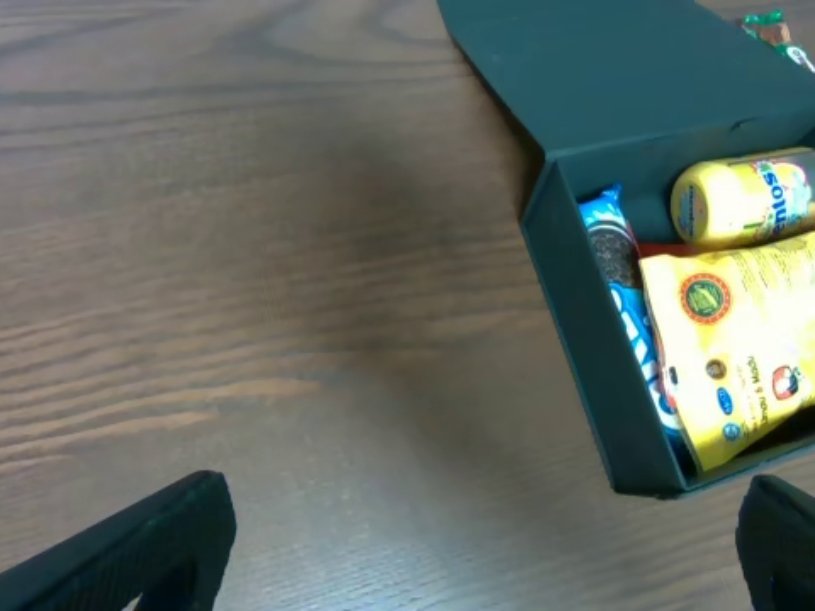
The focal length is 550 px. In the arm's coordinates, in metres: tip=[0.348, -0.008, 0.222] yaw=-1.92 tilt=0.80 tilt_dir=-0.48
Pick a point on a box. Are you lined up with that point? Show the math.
Box: at (640, 87)
Where the gripper would land if lowered straight down: (425, 497)
Offset right in the picture ≈ 0.122 m
Offset up in the picture ≈ 0.244 m
Picture right, in the arm's axes = (cos(yaw), sin(yaw)) = (cos(-1.92), sin(-1.92)) = (-0.342, -0.940)
Picture up, in the arm's axes = (-sin(yaw), cos(yaw)) = (0.940, -0.342)
Move = offset right × picture right + offset up × picture up = 0.122 × (-0.342, -0.940) + 0.244 × (0.940, -0.342) = (0.188, -0.198) m
Goal = tip + move = (0.348, -0.008) + (0.188, -0.198) = (0.536, -0.206) m
Distance to move = √(0.188² + (-0.198)²) = 0.273 m
Lined up (within 0.02 m)? 0.273 ≥ 0.02, so no
